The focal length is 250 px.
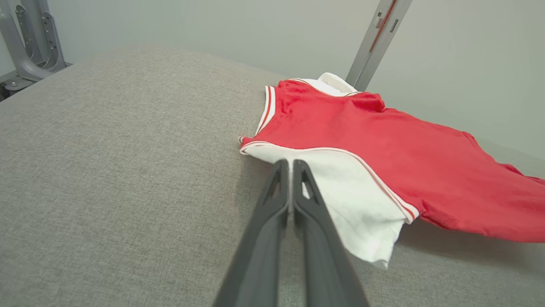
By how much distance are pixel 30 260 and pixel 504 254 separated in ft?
1.456

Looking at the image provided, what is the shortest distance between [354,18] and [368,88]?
0.215m

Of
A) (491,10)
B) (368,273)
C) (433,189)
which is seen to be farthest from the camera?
(491,10)

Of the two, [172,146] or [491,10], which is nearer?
[172,146]

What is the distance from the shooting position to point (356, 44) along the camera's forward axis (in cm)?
70.6

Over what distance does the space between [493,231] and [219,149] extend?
0.948 feet

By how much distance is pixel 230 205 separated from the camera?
227 mm

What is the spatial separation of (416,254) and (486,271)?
8.3cm

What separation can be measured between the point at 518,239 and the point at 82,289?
37.6 centimetres

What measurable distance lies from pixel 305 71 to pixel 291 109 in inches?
18.49

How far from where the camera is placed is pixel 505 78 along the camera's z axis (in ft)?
2.269

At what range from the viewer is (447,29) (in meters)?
0.642

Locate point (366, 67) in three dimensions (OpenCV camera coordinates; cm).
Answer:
(29.2, -26.7, 74.0)

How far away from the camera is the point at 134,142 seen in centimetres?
25.8

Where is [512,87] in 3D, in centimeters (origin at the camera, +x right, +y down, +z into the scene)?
(75.4, -21.0, 70.4)

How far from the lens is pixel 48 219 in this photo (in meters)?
0.187

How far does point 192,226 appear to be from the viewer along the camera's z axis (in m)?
0.207

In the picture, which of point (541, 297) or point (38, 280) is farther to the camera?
point (541, 297)

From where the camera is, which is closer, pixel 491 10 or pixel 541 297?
pixel 541 297

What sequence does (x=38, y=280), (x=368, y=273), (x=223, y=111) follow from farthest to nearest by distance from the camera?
(x=223, y=111), (x=368, y=273), (x=38, y=280)

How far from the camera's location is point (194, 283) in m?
0.181

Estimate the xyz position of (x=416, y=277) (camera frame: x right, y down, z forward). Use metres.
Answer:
(0.134, 0.115, 0.216)

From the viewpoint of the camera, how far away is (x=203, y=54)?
48.3cm
